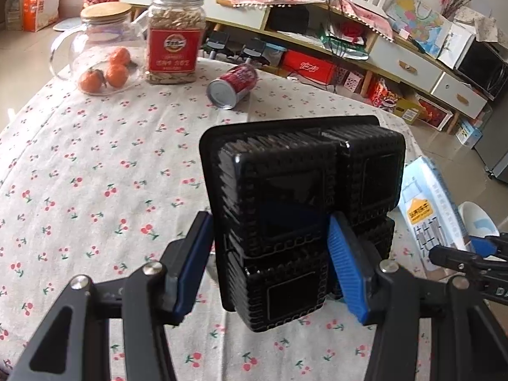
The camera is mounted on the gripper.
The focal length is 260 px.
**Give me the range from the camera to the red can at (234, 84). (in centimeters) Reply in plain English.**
The range from the camera to the red can at (234, 84) is 36.6 cm.

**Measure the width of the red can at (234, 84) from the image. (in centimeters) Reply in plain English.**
Measured across, the red can at (234, 84) comes to 4.6 cm.

